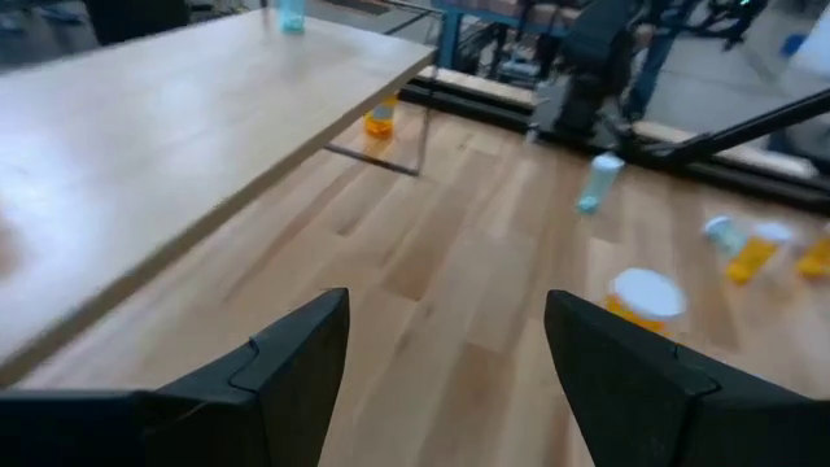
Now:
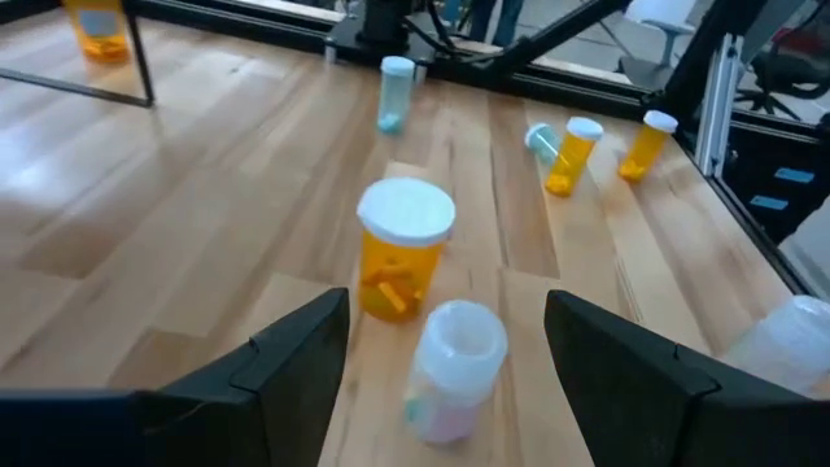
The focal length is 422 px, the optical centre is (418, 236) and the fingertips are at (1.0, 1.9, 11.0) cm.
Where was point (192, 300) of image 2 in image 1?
[484, 326]
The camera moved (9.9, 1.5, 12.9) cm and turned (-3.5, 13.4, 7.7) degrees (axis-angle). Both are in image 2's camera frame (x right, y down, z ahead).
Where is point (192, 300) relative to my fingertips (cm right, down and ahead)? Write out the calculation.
Match in image 1: (484, 326)
Lens distortion: small
Corrected for the turn = (484, 326) rotated by (3.5, -13.4, -7.7) degrees = (394, 296)
Shift in x = 394 - 192 = 202 px
Pixels from centre = 394 - 418 = -24 px
Depth = (focal length × move right - pixels from centre × move ahead) / shift = (422 × 9.9 - (-24) × 12.9) / 202 = (4177.8 - (-309.6)) / 202 = 4487.4 / 202 = 22.2 cm
Right of the camera = (x - centre x) × depth / focal length = (192 - 418) × 22.2 / 422 = -11.9 cm
Down from the camera = (y - centre y) × depth / focal length = (300 - 236) × 22.2 / 422 = 3.4 cm
From the fingertips = (right, down, depth) - fingertips = (-11.9, 3.4, 22.2) - (1.0, 1.9, 11.0) = (-12.9, 1.5, 11.2) cm
If I closed now, would that point be between the fingertips? no
